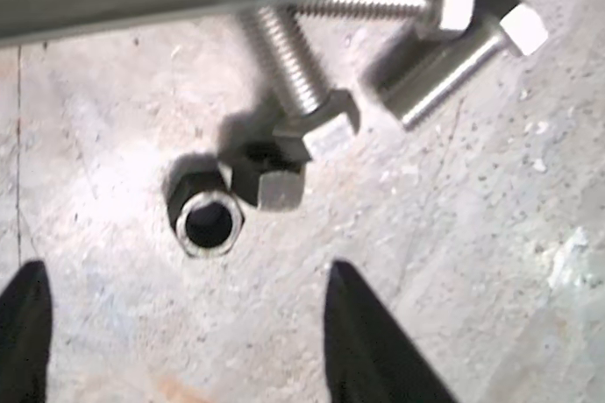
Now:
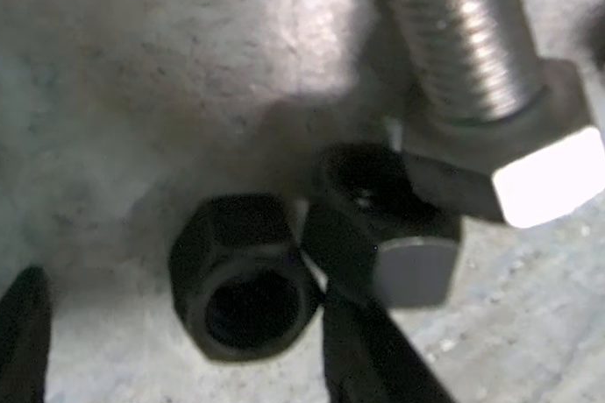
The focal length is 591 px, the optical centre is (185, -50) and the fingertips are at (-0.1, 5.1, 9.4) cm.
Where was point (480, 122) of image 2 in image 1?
[302, 116]
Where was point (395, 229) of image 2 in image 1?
[269, 170]
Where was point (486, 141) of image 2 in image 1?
[304, 123]
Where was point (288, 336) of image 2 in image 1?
[228, 240]
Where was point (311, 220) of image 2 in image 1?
[234, 175]
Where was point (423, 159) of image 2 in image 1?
[282, 138]
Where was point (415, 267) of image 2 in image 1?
[278, 186]
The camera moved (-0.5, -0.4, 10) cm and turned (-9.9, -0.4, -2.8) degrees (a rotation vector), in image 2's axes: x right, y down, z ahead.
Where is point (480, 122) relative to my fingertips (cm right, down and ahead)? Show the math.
In image 1: (302, 116)
Lens distortion: small
Corrected for the turn = (302, 116) rotated by (9.9, 0.4, 2.8) degrees = (297, 15)
Disparity in x = 297 - 480 = -183 px
Pixels from centre = 297 - 185 = 112 px
Depth = (focal length * move right - pixels from centre * move ahead) / disparity = (591 * (-0.5) - 112 * 10) / (-183) = (-295.5 - 1120) / (-183) = -1415.5 / (-183) = 7.7 cm
Right of the camera ≈ 3.9 cm
Down from the camera ≈ 2.1 cm
Offset = (right, down, depth) - fingertips = (3.9, 2.1, 7.7) - (-0.1, 5.1, 9.4) = (4.0, -3.0, -1.7) cm
Is that point where the fingertips would close? no
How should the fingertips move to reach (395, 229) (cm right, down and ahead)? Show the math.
In image 1: (269, 170)
Lens distortion: small
Corrected for the turn = (269, 170) rotated by (9.9, 0.4, 2.8) degrees = (261, 64)
Disparity in y = 64 - 229 = -165 px
Pixels from centre = 64 - (-50) = 114 px
Depth = (focal length * move down - pixels from centre * move ahead) / disparity = (591 * (-0.4) - 114 * 10) / (-165) = (-236.4 - 1140) / (-165) = -1376.4 / (-165) = 8.3 cm
Right of the camera ≈ 3.0 cm
Down from the camera ≈ 3.7 cm
Offset = (right, down, depth) - fingertips = (3.0, 3.7, 8.3) - (-0.1, 5.1, 9.4) = (3.1, -1.4, -1.1) cm
Is that point where the fingertips would close? maybe
